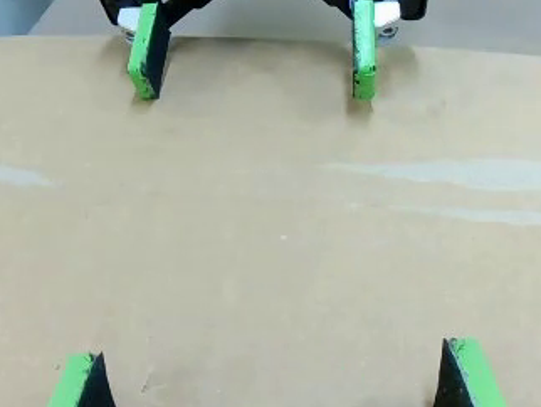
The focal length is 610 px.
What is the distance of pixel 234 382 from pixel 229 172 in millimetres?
86

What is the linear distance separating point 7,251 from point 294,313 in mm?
98

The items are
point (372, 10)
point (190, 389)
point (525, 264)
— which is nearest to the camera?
point (190, 389)

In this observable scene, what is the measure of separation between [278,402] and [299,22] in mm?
419

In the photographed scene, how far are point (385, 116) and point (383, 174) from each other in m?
0.036

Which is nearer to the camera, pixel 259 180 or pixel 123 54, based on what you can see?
pixel 259 180

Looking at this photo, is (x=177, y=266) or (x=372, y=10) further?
(x=372, y=10)

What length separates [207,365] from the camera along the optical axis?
16.4 centimetres

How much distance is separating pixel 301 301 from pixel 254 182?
5.5 centimetres

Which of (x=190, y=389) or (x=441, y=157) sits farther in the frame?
(x=441, y=157)

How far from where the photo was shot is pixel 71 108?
0.252 m

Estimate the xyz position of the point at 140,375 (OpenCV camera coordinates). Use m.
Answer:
(-0.035, 0.048, 0.161)

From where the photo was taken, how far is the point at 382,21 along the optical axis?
0.851ft

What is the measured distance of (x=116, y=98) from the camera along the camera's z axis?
0.841 feet

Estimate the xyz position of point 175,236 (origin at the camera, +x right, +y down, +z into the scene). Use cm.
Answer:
(-3.1, 1.1, 19.9)

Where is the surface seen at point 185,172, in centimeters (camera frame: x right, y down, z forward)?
(-3.1, -1.1, 22.2)

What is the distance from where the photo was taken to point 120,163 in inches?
8.88

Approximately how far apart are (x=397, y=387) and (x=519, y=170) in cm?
10.9

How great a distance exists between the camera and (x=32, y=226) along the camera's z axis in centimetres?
20.1

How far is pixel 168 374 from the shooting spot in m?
0.161

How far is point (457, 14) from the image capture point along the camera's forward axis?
0.542 metres

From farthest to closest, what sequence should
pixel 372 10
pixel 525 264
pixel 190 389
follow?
pixel 372 10
pixel 525 264
pixel 190 389

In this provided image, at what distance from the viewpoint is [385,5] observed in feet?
0.855
